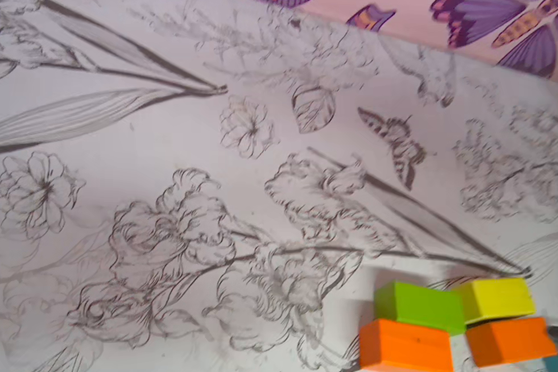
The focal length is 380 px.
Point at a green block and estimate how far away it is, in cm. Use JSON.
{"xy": [409, 304], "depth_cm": 29.0}
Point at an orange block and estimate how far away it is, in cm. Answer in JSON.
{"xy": [401, 349], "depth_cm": 27.3}
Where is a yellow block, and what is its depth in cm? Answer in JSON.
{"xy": [496, 300], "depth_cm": 31.9}
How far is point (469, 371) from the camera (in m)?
0.319
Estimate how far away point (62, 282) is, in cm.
25.0
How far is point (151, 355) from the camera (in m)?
0.249
